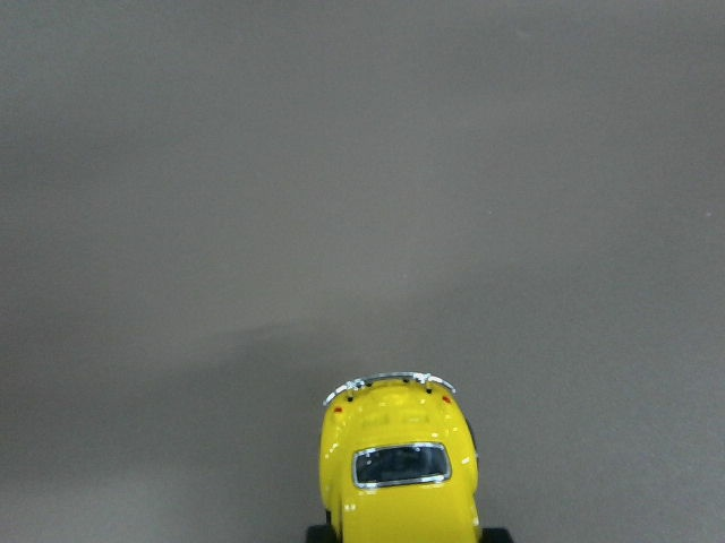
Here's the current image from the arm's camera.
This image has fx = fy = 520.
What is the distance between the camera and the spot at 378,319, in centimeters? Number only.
24.1

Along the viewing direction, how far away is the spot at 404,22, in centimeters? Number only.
26.3

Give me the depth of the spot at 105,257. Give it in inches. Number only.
9.7

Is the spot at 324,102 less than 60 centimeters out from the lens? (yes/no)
yes

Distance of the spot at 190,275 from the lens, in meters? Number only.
0.244

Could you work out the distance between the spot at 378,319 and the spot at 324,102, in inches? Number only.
4.3

